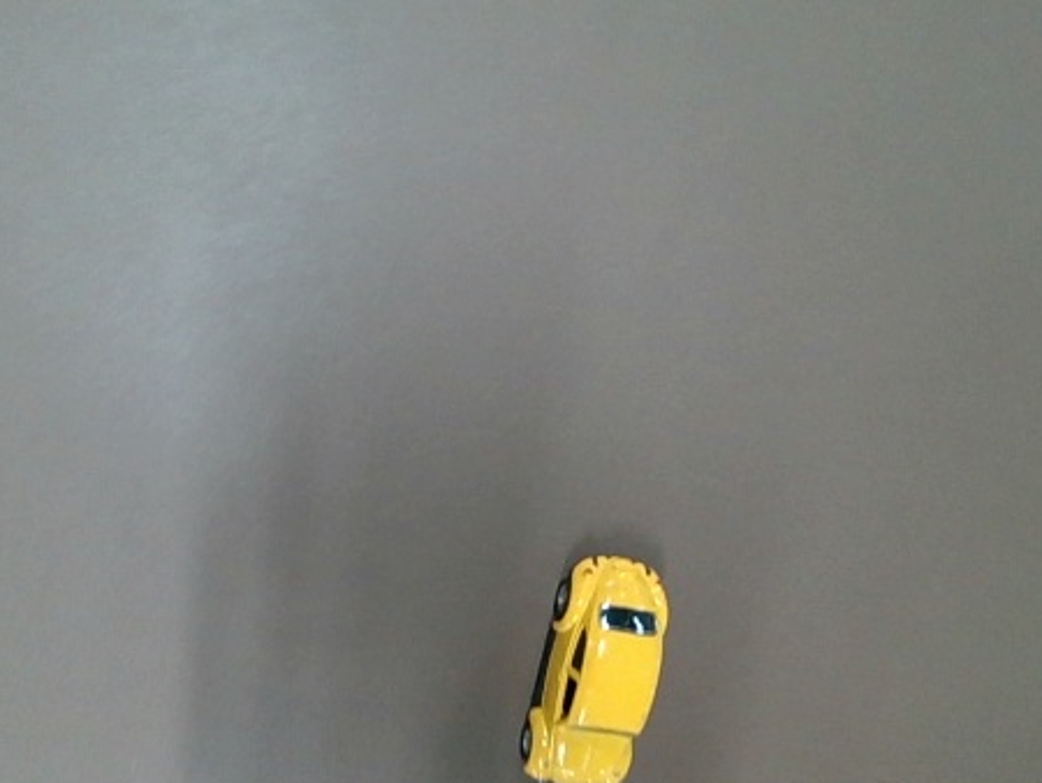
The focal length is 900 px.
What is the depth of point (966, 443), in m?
0.415
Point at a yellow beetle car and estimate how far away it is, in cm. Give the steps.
Pixel: (610, 610)
Edges: (544, 660), (656, 688)
Apparent size = sqrt((656 - 544)^2 + (688 - 660)^2) = 115 px
Real size ≈ 5.0 cm
Depth = focal length * real size / apparent size = 900 * 5.0 / 115 = 39.1 cm
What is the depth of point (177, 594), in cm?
37.8
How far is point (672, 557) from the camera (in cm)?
40.7
